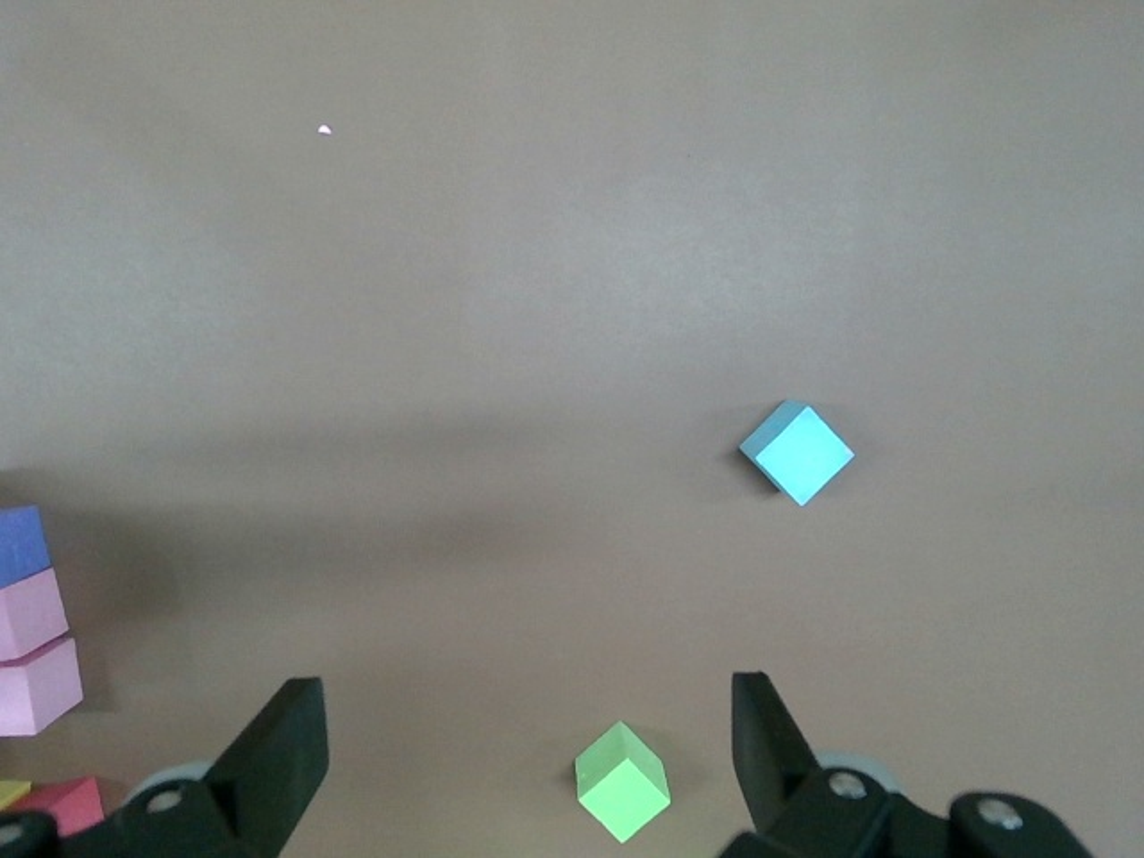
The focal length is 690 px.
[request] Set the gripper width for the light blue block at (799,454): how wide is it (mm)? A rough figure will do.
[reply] Approx. 72 mm.
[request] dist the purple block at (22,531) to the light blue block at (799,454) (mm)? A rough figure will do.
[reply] Approx. 676 mm.
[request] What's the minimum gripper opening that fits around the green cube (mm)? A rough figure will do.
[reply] Approx. 81 mm.
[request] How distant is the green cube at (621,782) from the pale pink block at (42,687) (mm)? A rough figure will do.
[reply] Approx. 514 mm.
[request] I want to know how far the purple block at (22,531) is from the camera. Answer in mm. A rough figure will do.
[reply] Approx. 604 mm.
